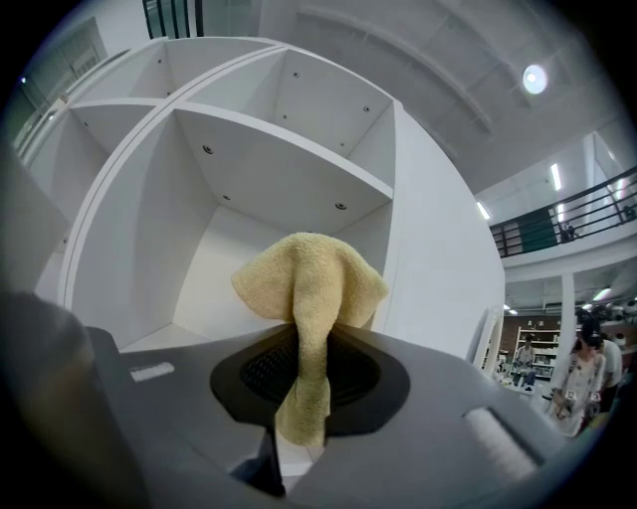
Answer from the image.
**Which has the larger distance to the camera, the yellow terry cloth located at [308, 283] or the point at [222, 232]?
a) the yellow terry cloth located at [308, 283] b) the point at [222, 232]**
b)

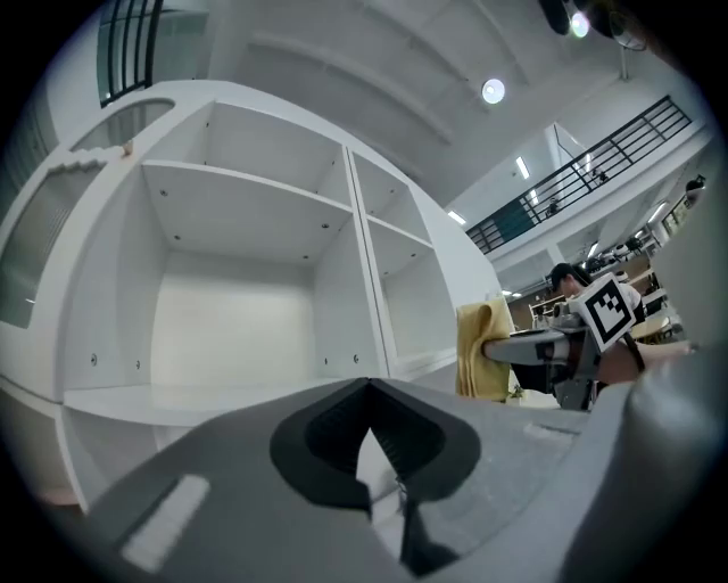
**Which has the larger distance to the camera, the point at [509, 249] or the yellow cloth located at [481, 349]?
a) the point at [509, 249] b) the yellow cloth located at [481, 349]**
a)

